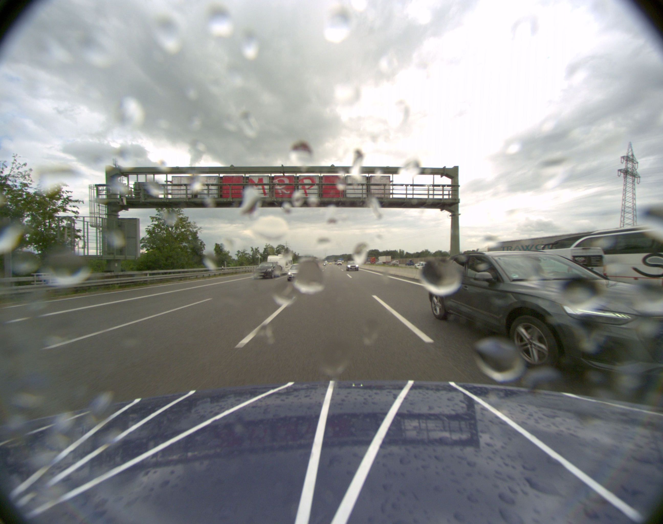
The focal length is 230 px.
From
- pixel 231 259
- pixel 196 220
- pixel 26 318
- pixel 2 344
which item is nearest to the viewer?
pixel 2 344

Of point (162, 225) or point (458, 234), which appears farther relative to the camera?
point (162, 225)

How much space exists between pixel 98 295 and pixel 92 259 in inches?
108

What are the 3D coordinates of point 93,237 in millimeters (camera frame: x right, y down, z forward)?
(-17510, -1983, 17060)

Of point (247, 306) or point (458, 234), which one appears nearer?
point (247, 306)

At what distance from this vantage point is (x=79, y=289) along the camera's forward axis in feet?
47.9

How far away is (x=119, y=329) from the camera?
20.6ft

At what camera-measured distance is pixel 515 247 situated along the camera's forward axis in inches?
1026

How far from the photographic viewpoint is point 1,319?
781 centimetres

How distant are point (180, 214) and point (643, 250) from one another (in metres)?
55.0

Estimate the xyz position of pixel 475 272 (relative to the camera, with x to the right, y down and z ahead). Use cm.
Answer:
(411, 22, 672)

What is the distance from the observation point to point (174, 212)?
141 ft

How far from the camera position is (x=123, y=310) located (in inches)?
347

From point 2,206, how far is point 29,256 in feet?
51.5

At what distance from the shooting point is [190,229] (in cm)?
5322

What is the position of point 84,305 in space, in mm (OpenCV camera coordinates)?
(-10763, 1789, 10096)

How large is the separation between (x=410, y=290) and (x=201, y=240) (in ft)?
180

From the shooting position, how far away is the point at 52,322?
7236mm

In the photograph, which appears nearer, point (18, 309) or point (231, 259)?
point (18, 309)

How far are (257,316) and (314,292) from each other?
5.49 metres

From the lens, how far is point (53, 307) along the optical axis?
980cm

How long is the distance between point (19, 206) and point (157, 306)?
3597 cm

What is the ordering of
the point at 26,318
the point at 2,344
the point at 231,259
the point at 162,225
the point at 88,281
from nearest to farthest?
the point at 2,344 < the point at 26,318 < the point at 88,281 < the point at 162,225 < the point at 231,259
